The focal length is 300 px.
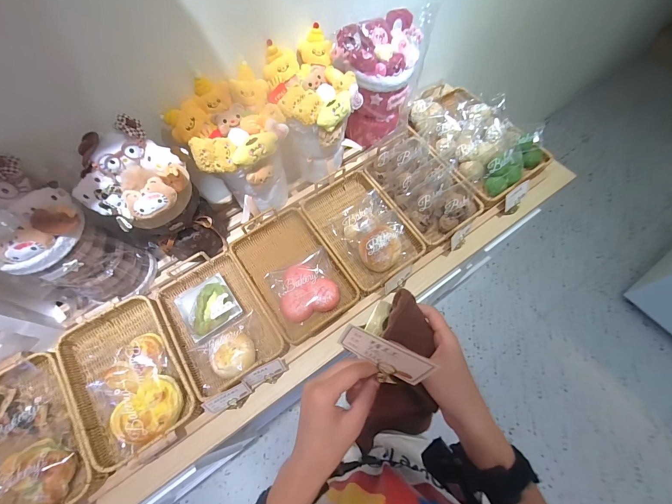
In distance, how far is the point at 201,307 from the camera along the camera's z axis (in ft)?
2.24

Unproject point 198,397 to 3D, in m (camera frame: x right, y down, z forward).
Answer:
(-0.280, 0.295, 0.603)

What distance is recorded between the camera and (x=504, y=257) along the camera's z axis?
1.69 metres

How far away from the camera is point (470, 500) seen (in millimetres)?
313

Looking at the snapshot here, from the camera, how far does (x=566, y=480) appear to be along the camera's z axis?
1.29 metres

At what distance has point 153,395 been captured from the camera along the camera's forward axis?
598 millimetres

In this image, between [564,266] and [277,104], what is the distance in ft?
5.75

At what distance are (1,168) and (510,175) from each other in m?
1.09

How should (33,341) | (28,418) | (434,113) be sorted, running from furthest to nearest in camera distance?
(434,113) > (33,341) > (28,418)

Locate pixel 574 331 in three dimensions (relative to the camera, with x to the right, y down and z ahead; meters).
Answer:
(1.204, 0.403, 1.523)

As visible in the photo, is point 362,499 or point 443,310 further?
point 443,310

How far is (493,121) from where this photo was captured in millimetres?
912

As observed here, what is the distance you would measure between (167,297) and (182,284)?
0.05 meters

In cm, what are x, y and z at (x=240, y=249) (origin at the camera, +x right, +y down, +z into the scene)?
(-24.5, -0.6, 76.7)

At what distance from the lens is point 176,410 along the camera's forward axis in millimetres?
608

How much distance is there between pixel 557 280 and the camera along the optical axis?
1.64 meters

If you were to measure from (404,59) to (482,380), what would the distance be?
141.7 centimetres

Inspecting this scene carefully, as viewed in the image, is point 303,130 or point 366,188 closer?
point 303,130

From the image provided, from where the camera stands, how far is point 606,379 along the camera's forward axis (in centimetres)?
143.7

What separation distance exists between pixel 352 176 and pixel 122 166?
53.6cm

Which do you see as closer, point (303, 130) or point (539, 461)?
point (303, 130)

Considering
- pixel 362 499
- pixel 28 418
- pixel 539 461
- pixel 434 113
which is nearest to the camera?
pixel 362 499

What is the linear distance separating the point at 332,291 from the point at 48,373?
637 mm
